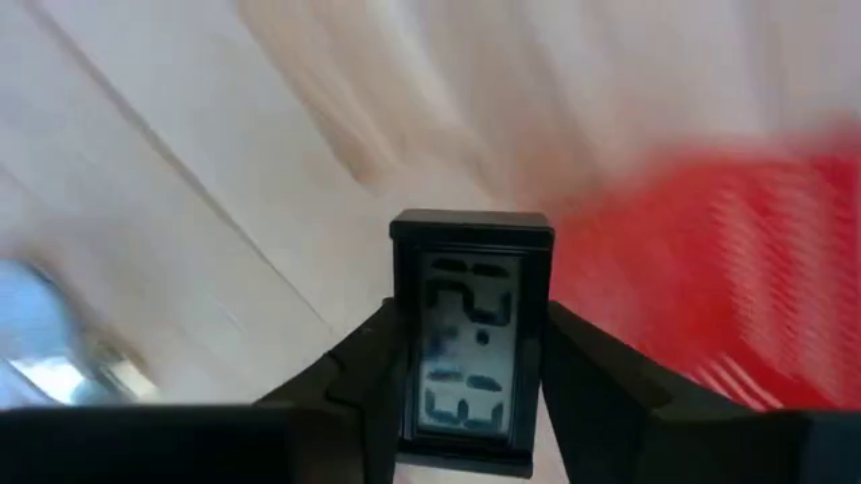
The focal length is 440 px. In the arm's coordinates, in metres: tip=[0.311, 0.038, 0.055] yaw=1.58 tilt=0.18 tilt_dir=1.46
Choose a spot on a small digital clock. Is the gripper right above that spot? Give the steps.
Small digital clock: pixel (470, 342)
Going straight down, the gripper lands at: (474, 320)
Error right in the picture ~ -0.004 m
Error up in the picture ~ 0.001 m
Picture right, in the arm's axes = (cos(yaw), sin(yaw)) = (cos(1.58), sin(1.58)) = (-0.009, 1.000)
Picture up, in the arm's axes = (-sin(yaw), cos(yaw)) = (-1.000, -0.009)
Move = error right * picture right + error up * picture up = -0.004 * (-0.009, 1.000) + 0.001 * (-1.000, -0.009) = (-0.001, -0.004) m
New position = tip + move = (0.311, 0.038) + (-0.001, -0.004) = (0.310, 0.034) m
Distance to move = sqrt((-0.001)**2 + (-0.004)**2) = 0.004 m
Lined up (within 0.02 m)? 0.004 < 0.02, so yes
